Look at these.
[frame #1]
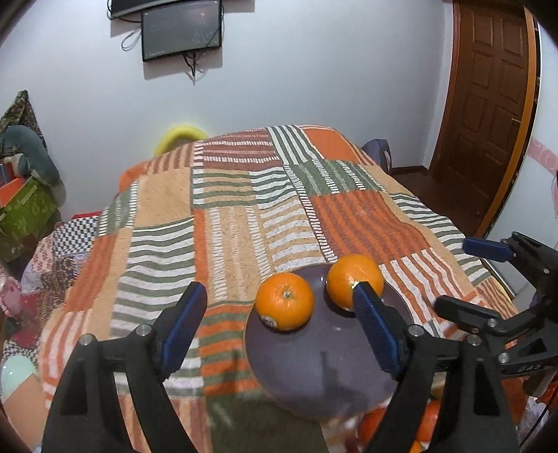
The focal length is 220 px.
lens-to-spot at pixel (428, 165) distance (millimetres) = 1819
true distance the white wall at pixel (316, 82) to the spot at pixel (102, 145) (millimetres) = 1303
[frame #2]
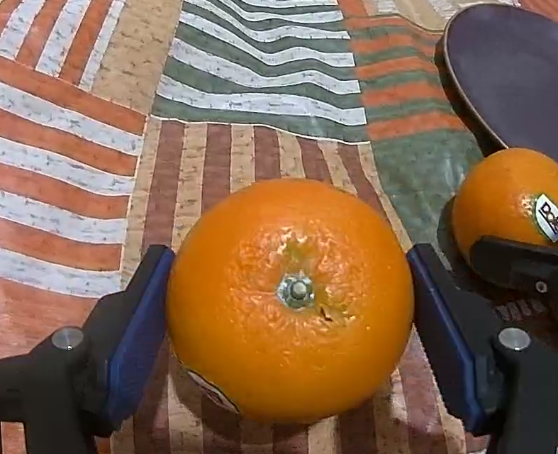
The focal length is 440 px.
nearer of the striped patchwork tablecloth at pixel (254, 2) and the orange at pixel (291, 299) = orange
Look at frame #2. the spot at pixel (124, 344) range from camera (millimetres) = 81
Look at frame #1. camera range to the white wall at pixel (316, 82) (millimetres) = 1122
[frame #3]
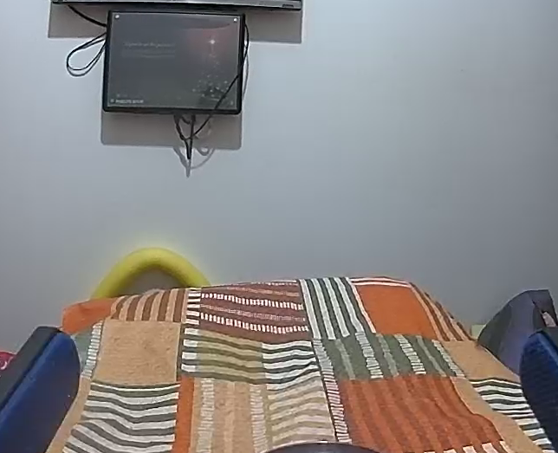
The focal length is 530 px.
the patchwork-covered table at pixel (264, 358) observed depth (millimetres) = 775
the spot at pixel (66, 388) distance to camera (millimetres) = 110
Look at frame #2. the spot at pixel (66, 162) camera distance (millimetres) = 179
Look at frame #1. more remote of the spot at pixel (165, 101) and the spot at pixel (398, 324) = spot at pixel (165, 101)
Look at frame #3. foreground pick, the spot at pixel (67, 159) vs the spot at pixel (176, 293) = spot at pixel (176, 293)
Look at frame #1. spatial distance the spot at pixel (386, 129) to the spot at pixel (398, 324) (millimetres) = 1809
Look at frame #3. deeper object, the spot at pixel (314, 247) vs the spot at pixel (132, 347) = spot at pixel (314, 247)
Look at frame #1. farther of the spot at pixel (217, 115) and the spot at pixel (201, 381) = spot at pixel (217, 115)
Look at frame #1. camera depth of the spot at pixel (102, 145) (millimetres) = 907
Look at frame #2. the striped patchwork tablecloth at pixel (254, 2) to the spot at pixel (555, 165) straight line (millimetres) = 239
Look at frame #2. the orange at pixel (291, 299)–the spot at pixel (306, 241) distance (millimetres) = 13
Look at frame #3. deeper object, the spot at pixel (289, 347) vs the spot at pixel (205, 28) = spot at pixel (205, 28)
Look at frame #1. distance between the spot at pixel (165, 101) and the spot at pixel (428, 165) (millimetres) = 2273
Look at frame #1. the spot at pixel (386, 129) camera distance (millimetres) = 1491
